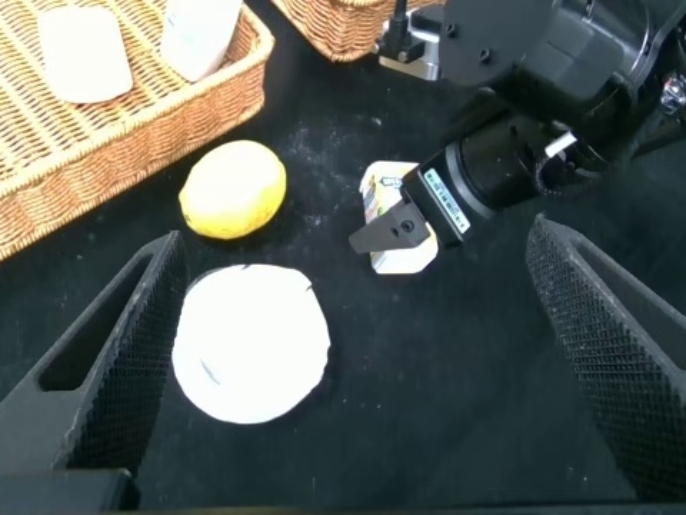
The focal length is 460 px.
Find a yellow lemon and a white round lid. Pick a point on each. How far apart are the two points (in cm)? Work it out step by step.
Yellow lemon: at (233, 192), depth ≈ 31.8 cm
White round lid: at (252, 344), depth ≈ 30.5 cm
Gap in the image plane ≈ 10.3 cm
Depth gap = 31.8 - 30.5 = 1.3 cm
Straight-line distance = √(gap in the image plane² + depth gap²) = √(10.3² + 1.3²) = 10.4 cm
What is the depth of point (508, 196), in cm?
26.3
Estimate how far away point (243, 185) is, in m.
0.32
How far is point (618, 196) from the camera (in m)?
0.45
